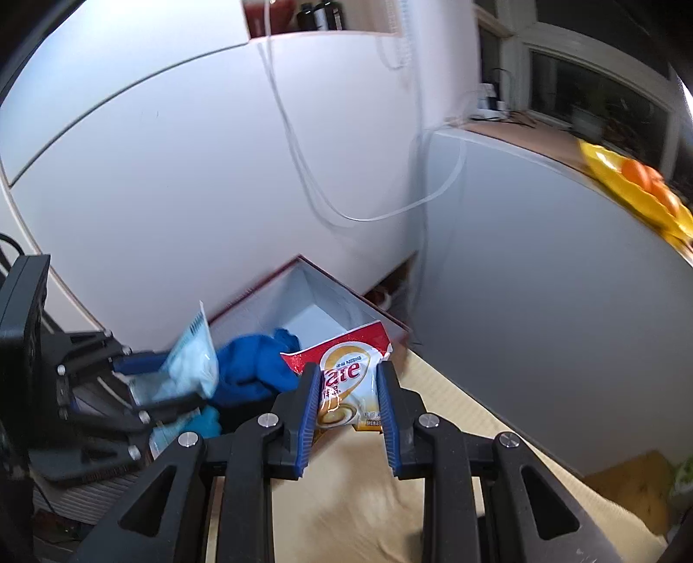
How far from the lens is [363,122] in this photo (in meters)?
0.354

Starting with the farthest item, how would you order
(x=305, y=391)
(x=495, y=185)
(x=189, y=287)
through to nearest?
(x=495, y=185) > (x=189, y=287) > (x=305, y=391)

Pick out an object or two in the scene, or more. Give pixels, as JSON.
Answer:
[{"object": "cotton bag", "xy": [191, 364]}]

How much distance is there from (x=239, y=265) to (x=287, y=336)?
12.2cm

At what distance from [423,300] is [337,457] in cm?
59.9

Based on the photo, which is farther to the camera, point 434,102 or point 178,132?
point 434,102

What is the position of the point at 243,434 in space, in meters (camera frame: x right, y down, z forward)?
(-0.031, 0.039, 0.067)

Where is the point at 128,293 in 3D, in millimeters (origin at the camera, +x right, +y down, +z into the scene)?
(-267, -9, 243)

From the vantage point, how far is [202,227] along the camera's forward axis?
0.282 meters

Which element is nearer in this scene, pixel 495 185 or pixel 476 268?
pixel 495 185

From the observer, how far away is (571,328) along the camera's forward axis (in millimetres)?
419

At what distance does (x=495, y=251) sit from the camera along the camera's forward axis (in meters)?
0.494

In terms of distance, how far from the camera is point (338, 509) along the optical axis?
0.232 metres

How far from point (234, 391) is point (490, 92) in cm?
87.7

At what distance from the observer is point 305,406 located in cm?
8.5

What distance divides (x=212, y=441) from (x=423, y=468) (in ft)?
0.208

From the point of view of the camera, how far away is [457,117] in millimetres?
469

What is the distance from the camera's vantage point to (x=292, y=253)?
16.01 inches
